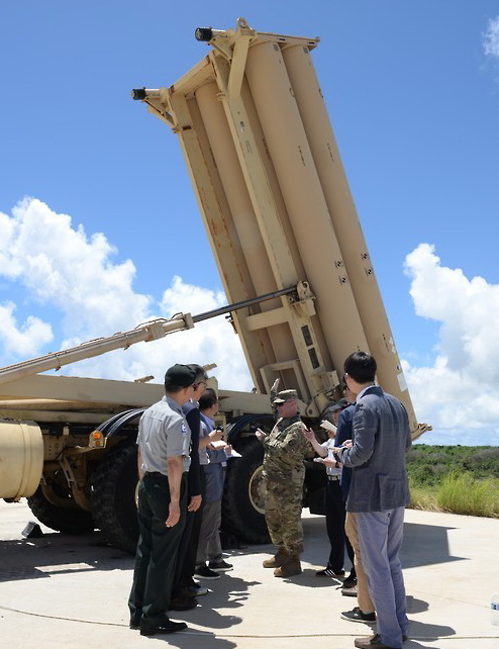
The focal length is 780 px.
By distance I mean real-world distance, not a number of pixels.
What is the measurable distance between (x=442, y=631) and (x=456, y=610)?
60 cm

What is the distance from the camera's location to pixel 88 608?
546 centimetres

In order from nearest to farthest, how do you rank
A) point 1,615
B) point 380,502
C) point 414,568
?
point 380,502
point 1,615
point 414,568

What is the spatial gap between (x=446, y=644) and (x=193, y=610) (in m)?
1.82

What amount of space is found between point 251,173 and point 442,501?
20.1ft

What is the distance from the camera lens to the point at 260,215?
30.1 feet

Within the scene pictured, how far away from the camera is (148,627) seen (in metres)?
4.73

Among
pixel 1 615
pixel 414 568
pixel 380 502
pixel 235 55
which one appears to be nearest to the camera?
pixel 380 502

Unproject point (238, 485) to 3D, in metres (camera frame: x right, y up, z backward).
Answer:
(-0.11, -1.72, -8.30)

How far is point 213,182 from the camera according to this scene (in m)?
9.80

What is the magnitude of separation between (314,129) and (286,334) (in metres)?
2.55

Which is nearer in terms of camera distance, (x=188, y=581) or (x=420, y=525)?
(x=188, y=581)

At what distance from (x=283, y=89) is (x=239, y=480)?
4591mm

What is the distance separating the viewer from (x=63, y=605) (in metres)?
5.57

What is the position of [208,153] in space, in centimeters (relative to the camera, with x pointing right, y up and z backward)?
(-52, 216, -984)

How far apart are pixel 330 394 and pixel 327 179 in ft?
8.68

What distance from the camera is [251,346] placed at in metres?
9.77

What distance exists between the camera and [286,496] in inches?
261

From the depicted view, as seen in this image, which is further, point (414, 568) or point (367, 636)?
point (414, 568)

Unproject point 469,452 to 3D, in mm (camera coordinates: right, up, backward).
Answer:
(9678, -5629, -34312)

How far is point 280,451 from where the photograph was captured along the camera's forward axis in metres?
6.64

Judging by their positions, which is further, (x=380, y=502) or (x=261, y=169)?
(x=261, y=169)

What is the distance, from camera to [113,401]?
322 inches
